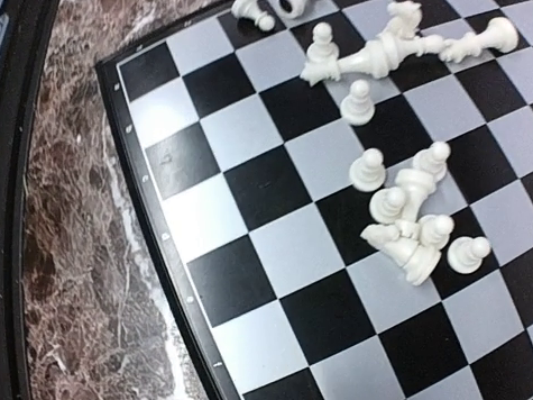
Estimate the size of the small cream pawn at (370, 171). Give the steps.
True size ≈ 1.5 cm
Opposite edges: (357, 158), (381, 183)
Size in pixels = √((381 − 357)² + (183 − 158)²) = 35 px
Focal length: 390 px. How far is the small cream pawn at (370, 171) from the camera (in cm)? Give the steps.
Depth = focal length × true size / size in pixels = 390 × 1.5 / 35 = 16.7 cm
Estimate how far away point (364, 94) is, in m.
0.152
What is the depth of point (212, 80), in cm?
18.5
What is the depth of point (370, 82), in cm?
17.5
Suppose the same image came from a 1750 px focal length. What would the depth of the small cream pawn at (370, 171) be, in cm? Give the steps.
Depth = focal length × true size / size in pixels = 1750 × 1.5 / 35 = 75.0 cm
